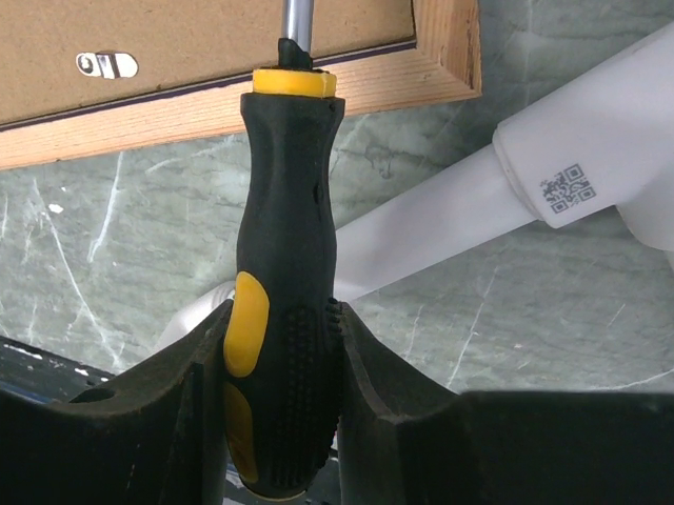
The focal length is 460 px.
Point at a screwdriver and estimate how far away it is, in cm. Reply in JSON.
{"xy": [281, 349], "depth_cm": 10.4}
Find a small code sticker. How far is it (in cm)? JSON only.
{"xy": [567, 189], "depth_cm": 11.2}
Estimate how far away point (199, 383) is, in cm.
9.0
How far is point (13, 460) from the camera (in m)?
0.039
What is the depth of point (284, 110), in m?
0.095
